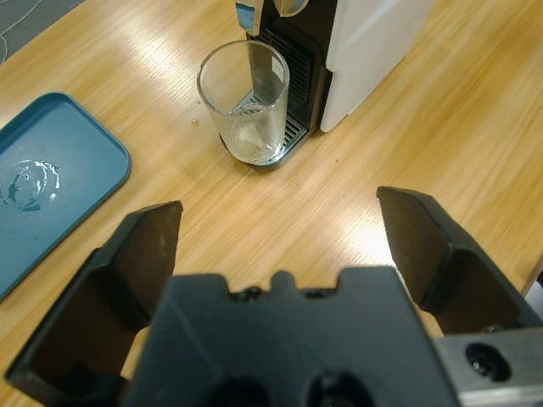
Where along the depth axis is point (x=336, y=186), counting from the camera? Answer in a sentence.
=> I'd say 11.5 inches.
distance camera point (x=433, y=259)
Tell me briefly.
=> Approximately 3.2 inches.
the depth at point (x=422, y=123)? Tell me briefly.
=> Maybe 12.2 inches.
Estimate the distance between the camera and point (x=294, y=192). Tell me briefly.
=> Estimated at 11.4 inches.
